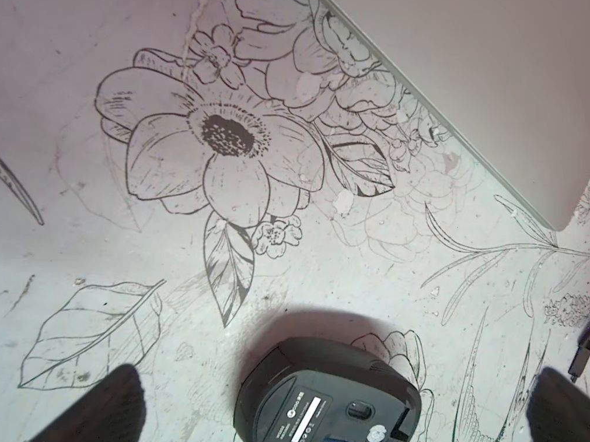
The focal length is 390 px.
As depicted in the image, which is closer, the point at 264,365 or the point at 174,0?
the point at 174,0

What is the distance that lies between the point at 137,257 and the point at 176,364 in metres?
0.052

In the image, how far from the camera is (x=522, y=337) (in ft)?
0.939

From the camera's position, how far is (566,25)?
0.700 feet

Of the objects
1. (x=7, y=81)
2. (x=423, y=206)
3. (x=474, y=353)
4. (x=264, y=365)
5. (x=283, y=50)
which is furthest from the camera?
(x=474, y=353)

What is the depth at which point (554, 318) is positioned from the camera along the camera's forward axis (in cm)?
29.6

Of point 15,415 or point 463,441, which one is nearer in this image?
point 15,415

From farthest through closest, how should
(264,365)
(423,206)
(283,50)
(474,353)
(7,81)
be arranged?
1. (474,353)
2. (423,206)
3. (264,365)
4. (283,50)
5. (7,81)

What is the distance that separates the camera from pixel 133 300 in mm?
180

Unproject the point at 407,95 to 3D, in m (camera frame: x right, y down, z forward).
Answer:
(0.060, -0.064, 0.200)

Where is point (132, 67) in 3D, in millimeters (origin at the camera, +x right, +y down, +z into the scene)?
(-62, -56, 154)

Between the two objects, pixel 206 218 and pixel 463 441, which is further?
pixel 463 441

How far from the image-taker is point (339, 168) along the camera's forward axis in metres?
0.197

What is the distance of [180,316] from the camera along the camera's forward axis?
0.189m

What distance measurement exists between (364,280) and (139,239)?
0.115 metres

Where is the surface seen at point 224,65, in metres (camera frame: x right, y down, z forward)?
(-0.030, -0.062, 0.165)

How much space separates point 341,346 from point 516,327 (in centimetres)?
15.7

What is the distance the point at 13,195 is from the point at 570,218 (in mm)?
307

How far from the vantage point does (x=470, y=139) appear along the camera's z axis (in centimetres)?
20.8

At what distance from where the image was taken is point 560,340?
1.004 feet

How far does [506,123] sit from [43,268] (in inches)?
9.25

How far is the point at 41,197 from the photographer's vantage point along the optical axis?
0.157 meters

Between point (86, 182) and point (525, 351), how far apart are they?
0.998 ft
